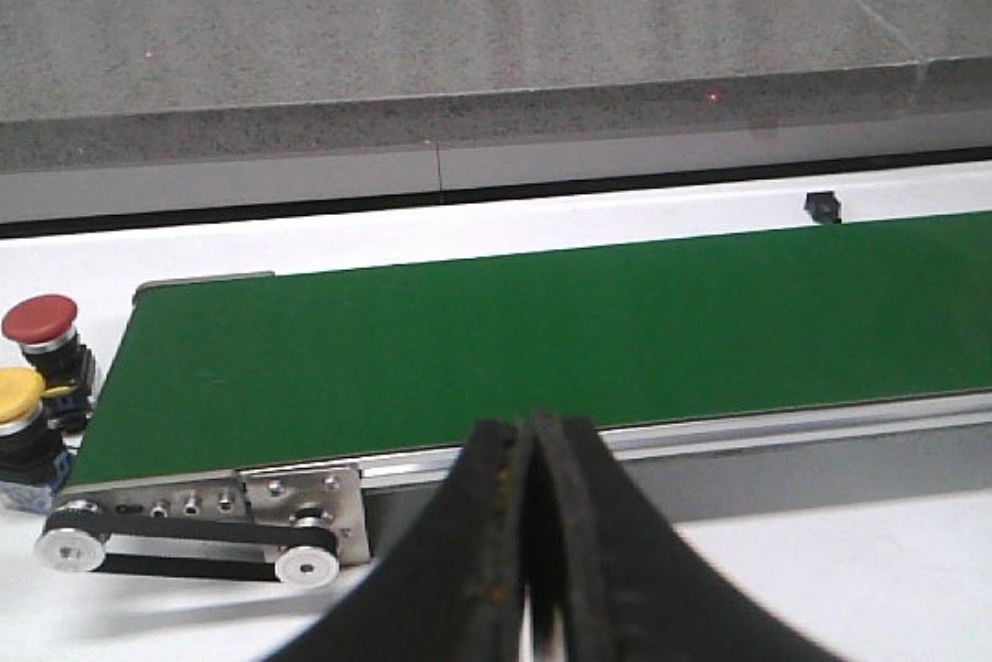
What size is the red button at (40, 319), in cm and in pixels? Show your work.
Actual size ~ 3.7 cm
Edges: (4, 319), (74, 319)
Apparent size = 74 - 4 = 70 px
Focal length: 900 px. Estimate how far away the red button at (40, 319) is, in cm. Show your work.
Depth = focal length * actual size / apparent size = 900 * 3.7 / 70 = 47.6 cm
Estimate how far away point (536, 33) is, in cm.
74.6
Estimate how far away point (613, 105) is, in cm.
67.3
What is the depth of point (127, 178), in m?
0.675
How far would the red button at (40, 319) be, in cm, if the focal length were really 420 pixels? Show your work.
Depth = focal length * actual size / apparent size = 420 * 3.7 / 70 = 22.2 cm
